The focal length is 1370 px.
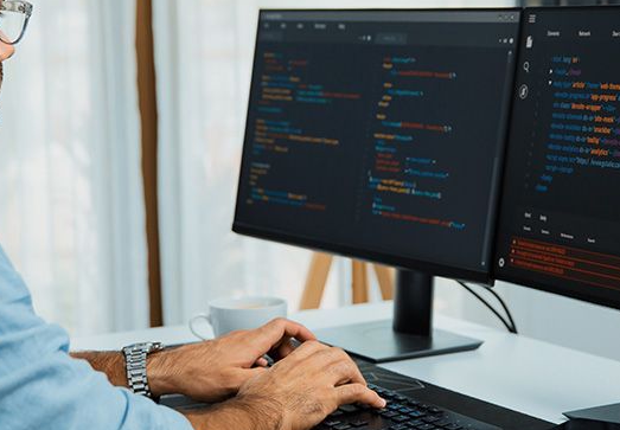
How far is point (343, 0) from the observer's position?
2.79 meters

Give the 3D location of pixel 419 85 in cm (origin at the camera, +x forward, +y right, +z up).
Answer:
(184, 15, 17)

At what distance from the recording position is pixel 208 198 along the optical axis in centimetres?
329

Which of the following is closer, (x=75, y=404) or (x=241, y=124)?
(x=75, y=404)

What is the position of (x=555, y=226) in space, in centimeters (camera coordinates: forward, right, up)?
(164, 29, -1)

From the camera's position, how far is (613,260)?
157cm

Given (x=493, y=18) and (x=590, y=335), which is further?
(x=590, y=335)

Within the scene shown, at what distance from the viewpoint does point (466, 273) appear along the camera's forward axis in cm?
177

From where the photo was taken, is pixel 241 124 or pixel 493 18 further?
pixel 241 124

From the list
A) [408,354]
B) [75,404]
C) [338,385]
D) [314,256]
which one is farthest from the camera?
[314,256]

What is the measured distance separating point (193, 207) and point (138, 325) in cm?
31

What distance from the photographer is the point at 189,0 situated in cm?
316

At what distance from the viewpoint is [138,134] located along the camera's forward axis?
10.4 ft

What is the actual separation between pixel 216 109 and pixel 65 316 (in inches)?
23.7

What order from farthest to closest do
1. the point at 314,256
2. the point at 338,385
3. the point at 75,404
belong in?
the point at 314,256 > the point at 338,385 > the point at 75,404

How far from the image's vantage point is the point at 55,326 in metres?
1.17

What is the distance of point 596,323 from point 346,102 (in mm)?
1389

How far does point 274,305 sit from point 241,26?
150cm

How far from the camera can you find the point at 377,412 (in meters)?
1.54

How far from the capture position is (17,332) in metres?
1.10

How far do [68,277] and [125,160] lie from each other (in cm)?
30

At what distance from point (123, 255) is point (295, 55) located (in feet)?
4.25

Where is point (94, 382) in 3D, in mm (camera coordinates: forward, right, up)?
(1150, -182, -141)
